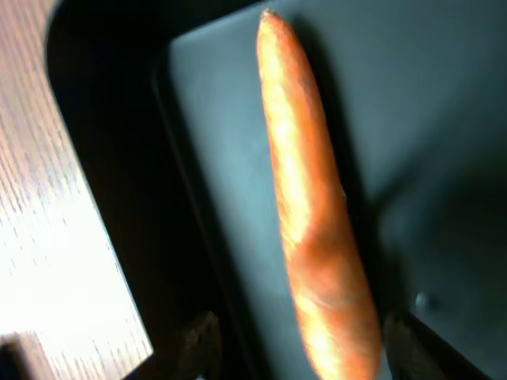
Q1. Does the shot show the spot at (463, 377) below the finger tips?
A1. yes

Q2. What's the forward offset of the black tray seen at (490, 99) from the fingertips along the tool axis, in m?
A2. 0.053 meters

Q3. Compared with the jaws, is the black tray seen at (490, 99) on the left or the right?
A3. right

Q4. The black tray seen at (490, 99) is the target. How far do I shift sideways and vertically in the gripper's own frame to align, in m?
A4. right: 0.063 meters, up: 0.050 meters

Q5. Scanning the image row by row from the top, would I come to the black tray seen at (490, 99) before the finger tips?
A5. yes

